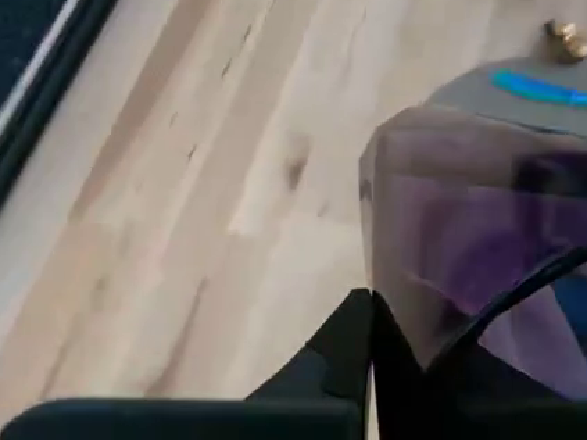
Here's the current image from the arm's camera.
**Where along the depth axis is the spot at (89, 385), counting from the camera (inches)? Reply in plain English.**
The z-distance from the camera to the spot at (89, 385) is 14.5 inches.

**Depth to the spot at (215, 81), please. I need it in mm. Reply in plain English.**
The spot at (215, 81) has a depth from the camera of 445 millimeters.

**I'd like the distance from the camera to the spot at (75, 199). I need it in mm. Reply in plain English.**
From the lens, the spot at (75, 199) is about 410 millimeters away.

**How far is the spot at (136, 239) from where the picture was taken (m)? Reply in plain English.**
From the lens, the spot at (136, 239) is about 0.401 meters away.

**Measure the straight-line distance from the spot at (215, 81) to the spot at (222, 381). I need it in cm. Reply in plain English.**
The spot at (215, 81) and the spot at (222, 381) sit about 27.6 centimeters from each other.

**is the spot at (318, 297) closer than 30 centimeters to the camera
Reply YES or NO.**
NO

